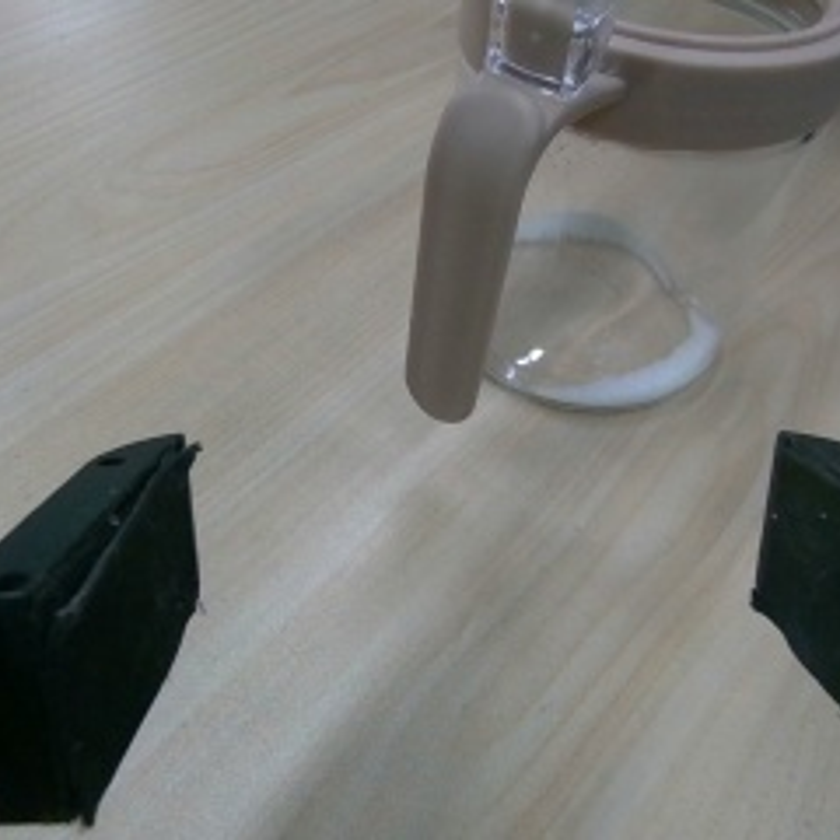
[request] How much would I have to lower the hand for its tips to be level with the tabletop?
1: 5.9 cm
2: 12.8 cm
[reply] 1
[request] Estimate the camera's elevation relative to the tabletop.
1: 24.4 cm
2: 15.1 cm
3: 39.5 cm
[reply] 2
